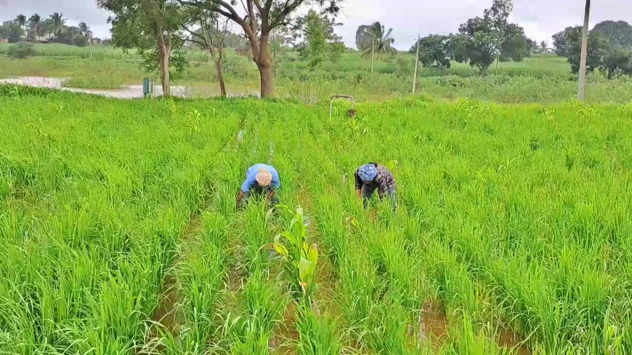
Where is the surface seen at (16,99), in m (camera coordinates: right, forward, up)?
(-7.91, 11.46, 2.06)

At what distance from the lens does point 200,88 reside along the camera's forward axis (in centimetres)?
2598

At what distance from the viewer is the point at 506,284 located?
234 centimetres

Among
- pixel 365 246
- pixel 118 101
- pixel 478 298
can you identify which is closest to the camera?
pixel 478 298

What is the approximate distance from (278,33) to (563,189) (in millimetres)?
18168

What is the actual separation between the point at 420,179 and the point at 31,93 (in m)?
14.3

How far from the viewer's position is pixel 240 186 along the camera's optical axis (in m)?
4.39

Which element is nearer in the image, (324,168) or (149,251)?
(149,251)

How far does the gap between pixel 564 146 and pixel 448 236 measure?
4.44 meters

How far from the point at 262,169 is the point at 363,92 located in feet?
65.2

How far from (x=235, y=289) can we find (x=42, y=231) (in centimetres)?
139

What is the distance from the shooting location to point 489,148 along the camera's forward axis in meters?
6.38

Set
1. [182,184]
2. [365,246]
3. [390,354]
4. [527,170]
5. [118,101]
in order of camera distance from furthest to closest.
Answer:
1. [118,101]
2. [527,170]
3. [182,184]
4. [365,246]
5. [390,354]

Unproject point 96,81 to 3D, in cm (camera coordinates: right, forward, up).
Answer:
(-1269, 2509, 554)

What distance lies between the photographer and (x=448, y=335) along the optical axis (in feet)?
6.82

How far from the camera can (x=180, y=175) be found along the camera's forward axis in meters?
4.28

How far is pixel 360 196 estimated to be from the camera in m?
3.84

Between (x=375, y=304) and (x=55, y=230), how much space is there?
2136 mm

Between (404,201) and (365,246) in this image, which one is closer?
(365,246)

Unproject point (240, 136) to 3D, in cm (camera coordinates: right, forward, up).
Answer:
(-130, 746, 71)

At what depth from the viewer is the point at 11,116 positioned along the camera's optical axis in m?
8.07

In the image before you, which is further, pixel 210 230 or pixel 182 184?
pixel 182 184

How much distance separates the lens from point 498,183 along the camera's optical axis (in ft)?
14.4
